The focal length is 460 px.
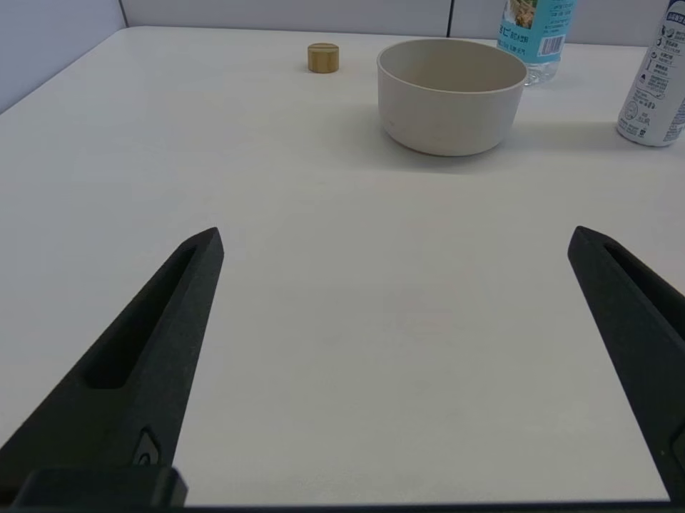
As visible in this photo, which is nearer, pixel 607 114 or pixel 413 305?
pixel 413 305

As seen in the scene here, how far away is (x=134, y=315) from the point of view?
0.291 ft

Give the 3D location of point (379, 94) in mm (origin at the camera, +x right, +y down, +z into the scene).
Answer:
(29, -125, 351)

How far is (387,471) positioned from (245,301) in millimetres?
116

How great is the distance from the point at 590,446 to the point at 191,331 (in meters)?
0.178

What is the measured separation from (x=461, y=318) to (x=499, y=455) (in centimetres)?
7.2

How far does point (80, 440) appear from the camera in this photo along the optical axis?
6.6 cm

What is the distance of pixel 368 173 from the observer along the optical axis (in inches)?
13.28

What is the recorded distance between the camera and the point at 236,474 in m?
0.191

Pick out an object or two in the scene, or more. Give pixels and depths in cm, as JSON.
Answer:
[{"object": "bowl", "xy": [446, 122], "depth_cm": 32.0}, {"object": "cylinder", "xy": [323, 58], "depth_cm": 46.2}]

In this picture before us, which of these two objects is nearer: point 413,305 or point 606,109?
point 413,305

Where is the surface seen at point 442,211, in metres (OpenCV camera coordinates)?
(0.066, -0.030, 0.304)

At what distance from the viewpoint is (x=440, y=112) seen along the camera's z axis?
1.036 ft

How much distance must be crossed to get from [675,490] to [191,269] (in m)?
0.102

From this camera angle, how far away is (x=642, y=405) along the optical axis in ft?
0.287

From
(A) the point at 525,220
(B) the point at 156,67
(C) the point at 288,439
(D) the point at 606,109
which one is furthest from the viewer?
(B) the point at 156,67

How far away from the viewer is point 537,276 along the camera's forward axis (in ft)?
0.857

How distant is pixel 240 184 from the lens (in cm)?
33.3
